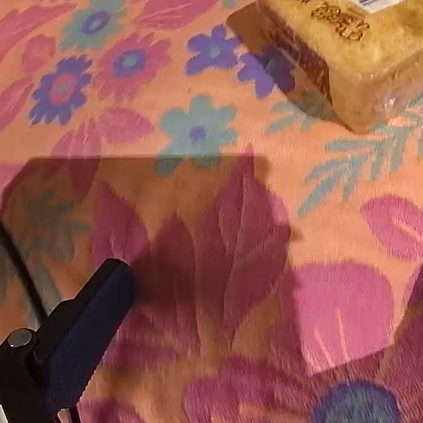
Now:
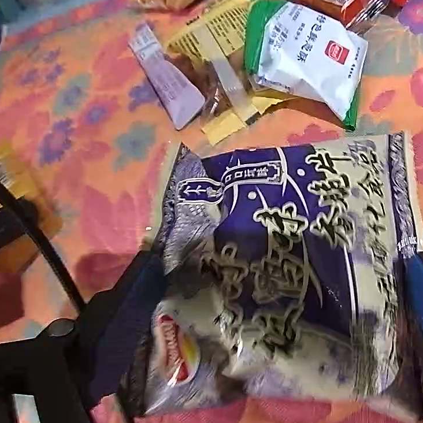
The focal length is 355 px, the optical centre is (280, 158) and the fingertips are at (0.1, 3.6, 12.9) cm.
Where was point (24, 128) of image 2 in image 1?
[18, 54]
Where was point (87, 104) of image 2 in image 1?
[117, 43]
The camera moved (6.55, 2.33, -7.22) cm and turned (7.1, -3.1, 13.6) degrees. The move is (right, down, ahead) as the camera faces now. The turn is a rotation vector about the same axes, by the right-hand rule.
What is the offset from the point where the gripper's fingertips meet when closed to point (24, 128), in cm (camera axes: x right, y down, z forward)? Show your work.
In image 1: (18, 54)
Lens distortion: large, but it mostly cancels out here
With the camera's turn undone = (18, 54) rotated by (-7.1, 3.1, -13.6) degrees = (40, 161)
Parallax in y = 161 - 128 = 33 px
Pixels from centre = 161 - 158 = 3 px
Depth = (focal length * move down - pixels from centre * move ahead) / parallax = (355 * 2.33 - 3 * (-7.22)) / 33 = (827.15 - (-21.66)) / 33 = 848.81 / 33 = 25.7 cm
Right of the camera ≈ -23.0 cm
Down from the camera ≈ -2.7 cm
From the fingertips = (right, down, depth) - fingertips = (-23.0, -2.7, 25.7) - (0.1, 3.6, 12.9) = (-23.1, -6.3, 12.8) cm
If I closed now, would that point be between the fingertips? no
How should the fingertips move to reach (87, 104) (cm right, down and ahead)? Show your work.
In image 1: (117, 43)
Lens distortion: too large to triangulate
Depth by eye ≈ 24.3 cm
Right of the camera ≈ -14.9 cm
Down from the camera ≈ -4.2 cm
From the fingertips = (right, down, depth) - fingertips = (-14.9, -4.2, 24.3) - (0.1, 3.6, 12.9) = (-15.0, -7.8, 11.4) cm
If I closed now, would that point be between the fingertips? no
